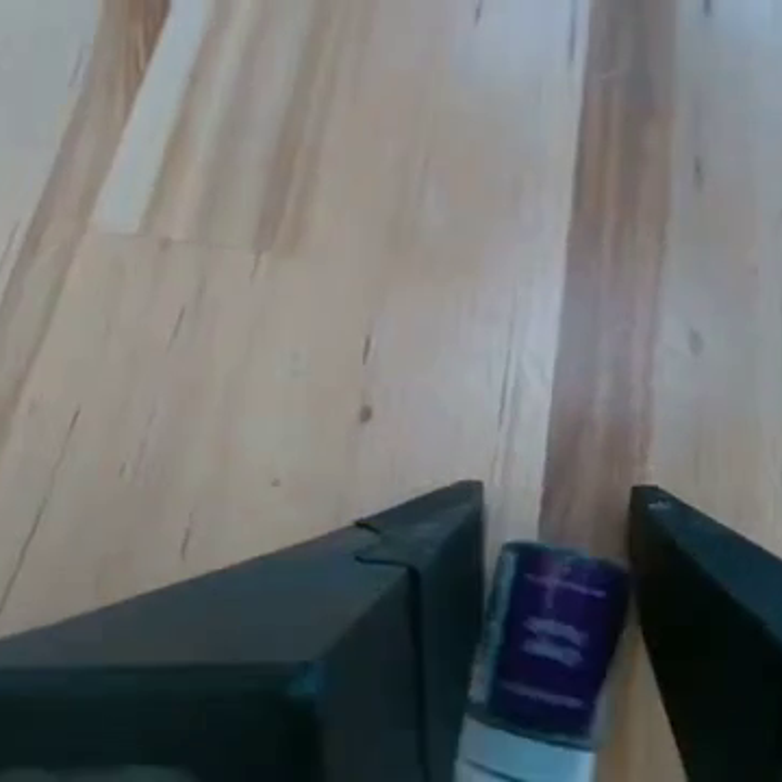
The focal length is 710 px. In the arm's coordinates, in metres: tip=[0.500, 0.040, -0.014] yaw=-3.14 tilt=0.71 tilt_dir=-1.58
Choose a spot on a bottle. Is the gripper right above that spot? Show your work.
Bottle: at (546, 633)
Spot straight below the gripper: (565, 512)
Gap right in the picture ≈ -0.005 m
Gap up in the picture ≈ -0.018 m
Picture right, in the arm's axes = (cos(yaw), sin(yaw)) = (cos(-3.14), sin(-3.14)) = (-1.000, -0.002)
Picture up, in the arm's axes = (-sin(yaw), cos(yaw)) = (0.002, -1.000)
Move = gap right × picture right + gap up × picture up = -0.005 × (-1.000, -0.002) + (-0.018) × (0.002, -1.000) = (0.005, 0.018) m
New position = tip + move = (0.500, 0.040) + (0.005, 0.018) = (0.505, 0.058) m
Distance to move = √(0.005² + 0.018²) = 0.019 m
Lined up (within 0.02 m)? 0.019 < 0.02, so yes
